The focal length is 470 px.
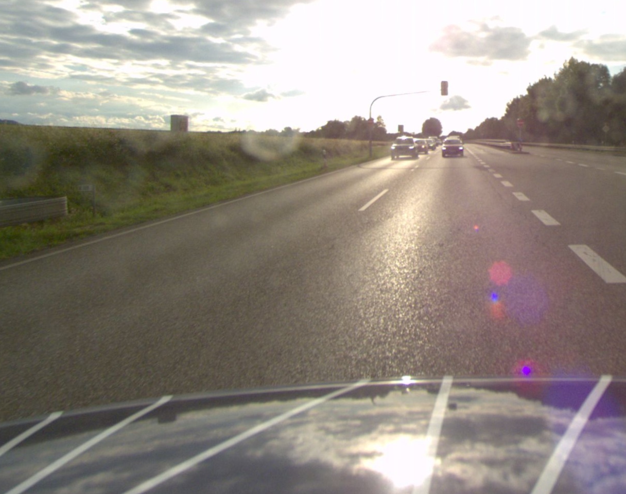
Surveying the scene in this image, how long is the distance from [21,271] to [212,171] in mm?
14082

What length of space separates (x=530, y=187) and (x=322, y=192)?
6504 millimetres

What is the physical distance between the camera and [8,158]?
14.1 metres

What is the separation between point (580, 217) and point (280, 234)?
224 inches

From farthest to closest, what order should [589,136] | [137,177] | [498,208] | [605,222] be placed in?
[589,136]
[137,177]
[498,208]
[605,222]

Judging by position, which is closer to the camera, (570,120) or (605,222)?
(605,222)

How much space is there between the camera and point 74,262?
8125 mm

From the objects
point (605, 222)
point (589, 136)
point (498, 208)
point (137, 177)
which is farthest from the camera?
point (589, 136)

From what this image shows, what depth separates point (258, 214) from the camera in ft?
37.7

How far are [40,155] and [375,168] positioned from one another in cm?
1416

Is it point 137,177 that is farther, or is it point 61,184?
point 137,177

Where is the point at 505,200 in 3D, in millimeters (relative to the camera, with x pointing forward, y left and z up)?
(11060, -4791, 1028)

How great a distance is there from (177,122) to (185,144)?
4.79 ft

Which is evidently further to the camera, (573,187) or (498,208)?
(573,187)

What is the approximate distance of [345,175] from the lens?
21.2 metres

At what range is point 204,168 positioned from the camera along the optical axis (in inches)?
842

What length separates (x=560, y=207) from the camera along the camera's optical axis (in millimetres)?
9497

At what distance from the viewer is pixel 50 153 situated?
14.9m

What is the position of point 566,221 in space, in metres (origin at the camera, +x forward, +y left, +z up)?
(7.99, -4.69, 0.33)

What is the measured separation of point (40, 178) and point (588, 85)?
6150 centimetres

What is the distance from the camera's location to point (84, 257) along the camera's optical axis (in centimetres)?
834

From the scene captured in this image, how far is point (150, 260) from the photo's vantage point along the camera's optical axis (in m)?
7.83

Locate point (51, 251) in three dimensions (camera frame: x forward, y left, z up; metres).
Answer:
(9.00, 3.85, 0.07)
